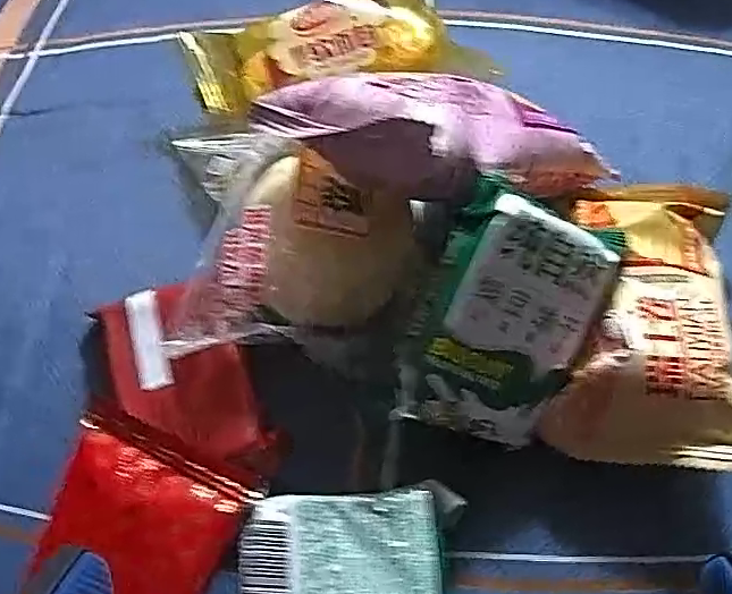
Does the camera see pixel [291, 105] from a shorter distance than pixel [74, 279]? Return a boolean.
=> true
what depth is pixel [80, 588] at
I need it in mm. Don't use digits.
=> ninety-six millimetres
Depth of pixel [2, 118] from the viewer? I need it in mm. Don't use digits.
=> two hundred ninety-five millimetres
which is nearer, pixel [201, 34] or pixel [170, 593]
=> pixel [170, 593]
